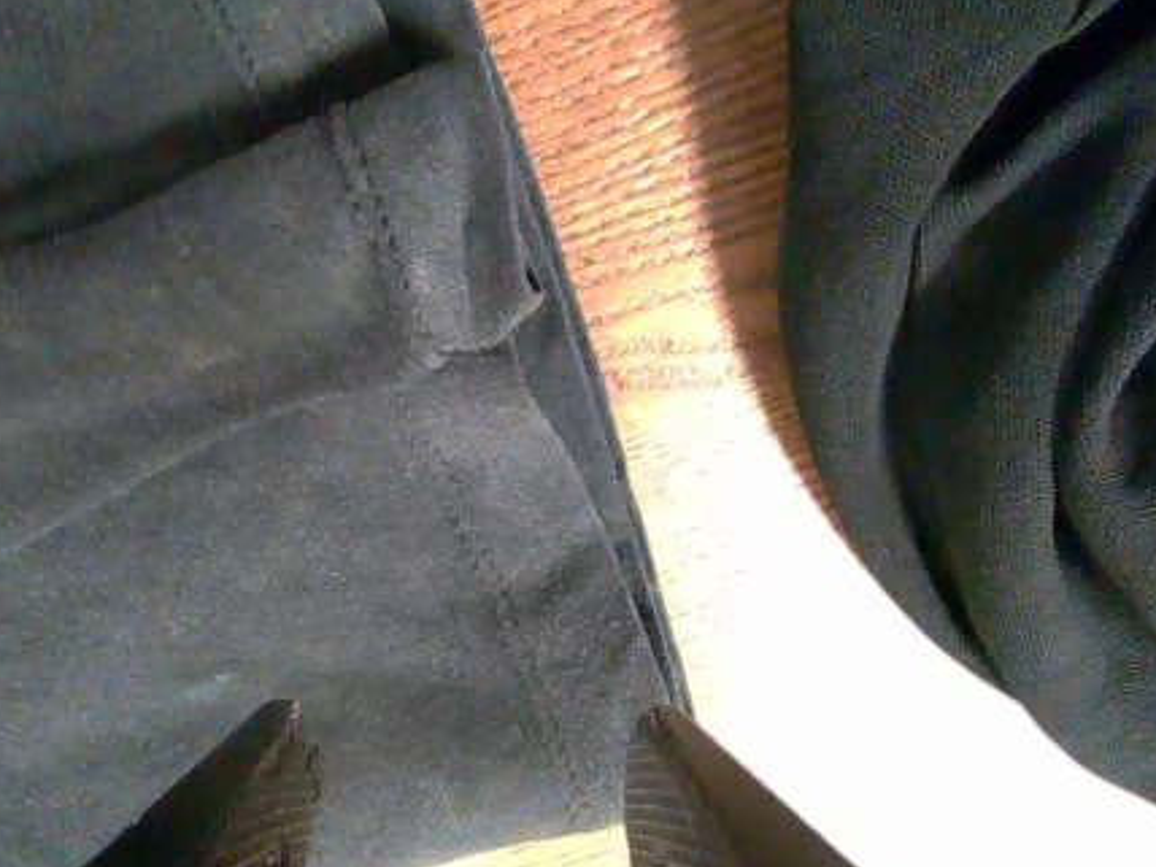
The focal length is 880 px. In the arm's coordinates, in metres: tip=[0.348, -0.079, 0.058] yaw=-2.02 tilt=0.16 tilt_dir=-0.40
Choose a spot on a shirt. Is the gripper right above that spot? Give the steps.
Shirt: pixel (98, 484)
Where the gripper would land: (471, 540)
Gap right in the picture ≈ -0.064 m
Gap up in the picture ≈ 0.010 m
Picture right, in the arm's axes = (cos(yaw), sin(yaw)) = (cos(-2.02), sin(-2.02)) = (-0.434, -0.901)
Picture up, in the arm's axes = (-sin(yaw), cos(yaw)) = (0.901, -0.434)
Move = gap right × picture right + gap up × picture up = -0.064 × (-0.434, -0.901) + 0.010 × (0.901, -0.434) = (0.037, 0.053) m
Goal = tip + move = (0.348, -0.079) + (0.037, 0.053) = (0.385, -0.026) m
Length of the move = √(0.037² + 0.053²) = 0.065 m
Lined up (within 0.02 m)? 0.065 ≥ 0.02, so no
